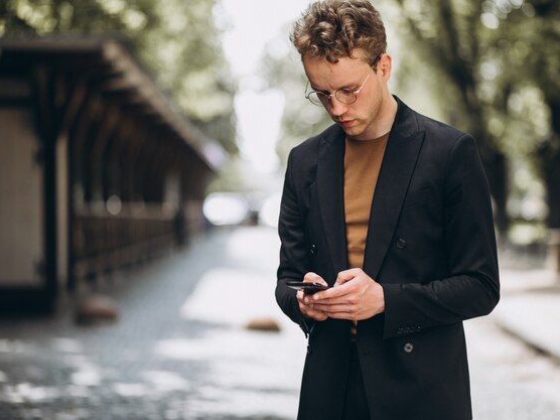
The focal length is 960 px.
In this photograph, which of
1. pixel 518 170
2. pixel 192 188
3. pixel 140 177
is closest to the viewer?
pixel 140 177

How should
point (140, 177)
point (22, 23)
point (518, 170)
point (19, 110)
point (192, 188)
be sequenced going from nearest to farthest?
point (19, 110) → point (22, 23) → point (140, 177) → point (192, 188) → point (518, 170)

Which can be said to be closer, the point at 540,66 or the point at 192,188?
the point at 540,66

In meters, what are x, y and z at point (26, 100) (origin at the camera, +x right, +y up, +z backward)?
(-3.45, 1.49, -13.07)

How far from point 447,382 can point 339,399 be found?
0.91ft

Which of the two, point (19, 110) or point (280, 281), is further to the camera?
point (19, 110)

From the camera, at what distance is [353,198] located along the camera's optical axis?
2.51 m

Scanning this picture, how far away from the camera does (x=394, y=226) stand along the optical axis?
7.81 ft

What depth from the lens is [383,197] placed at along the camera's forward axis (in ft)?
7.90

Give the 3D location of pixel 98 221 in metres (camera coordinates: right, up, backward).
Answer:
(-3.29, -0.20, -17.37)

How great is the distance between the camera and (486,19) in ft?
76.2

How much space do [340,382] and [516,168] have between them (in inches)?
2729

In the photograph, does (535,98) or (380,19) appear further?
(535,98)

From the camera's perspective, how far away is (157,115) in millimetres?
21278

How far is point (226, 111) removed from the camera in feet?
192

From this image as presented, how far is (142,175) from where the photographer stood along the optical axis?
25.7 m

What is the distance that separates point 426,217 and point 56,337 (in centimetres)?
875

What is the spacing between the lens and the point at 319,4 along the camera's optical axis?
2363 millimetres

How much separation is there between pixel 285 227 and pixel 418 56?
21.0 metres

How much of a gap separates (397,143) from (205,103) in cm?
3372

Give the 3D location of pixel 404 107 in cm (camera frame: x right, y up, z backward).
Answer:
(33, 28, -258)

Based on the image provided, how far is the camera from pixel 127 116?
19.9 metres

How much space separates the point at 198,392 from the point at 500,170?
2484 cm
